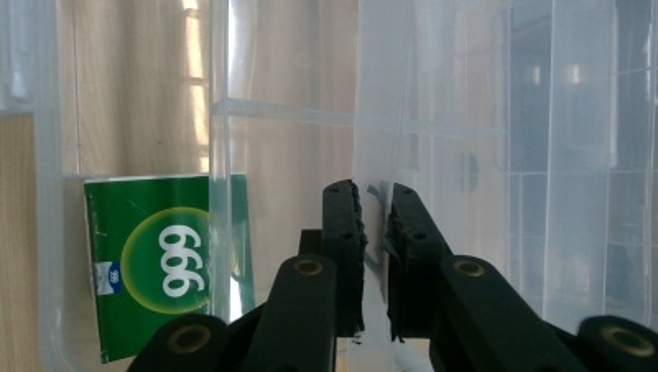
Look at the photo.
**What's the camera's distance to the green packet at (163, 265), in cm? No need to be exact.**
18 cm from the camera.

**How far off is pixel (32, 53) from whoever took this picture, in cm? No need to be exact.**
Pixel (32, 53) sits about 21 cm away.

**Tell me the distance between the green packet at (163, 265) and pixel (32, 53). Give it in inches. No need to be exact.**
That's roughly 6 in.

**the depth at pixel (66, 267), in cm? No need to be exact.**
It's about 22 cm away.

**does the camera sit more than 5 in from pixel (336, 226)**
nope

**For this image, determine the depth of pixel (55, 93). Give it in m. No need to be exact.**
0.22 m or so.

